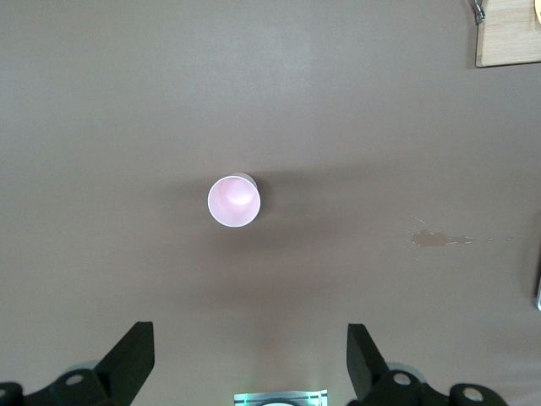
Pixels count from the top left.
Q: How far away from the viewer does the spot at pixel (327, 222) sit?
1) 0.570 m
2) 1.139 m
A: 1
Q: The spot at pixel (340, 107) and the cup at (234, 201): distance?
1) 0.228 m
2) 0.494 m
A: 1
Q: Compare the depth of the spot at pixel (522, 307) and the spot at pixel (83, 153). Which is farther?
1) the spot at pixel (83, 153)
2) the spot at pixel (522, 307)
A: 2
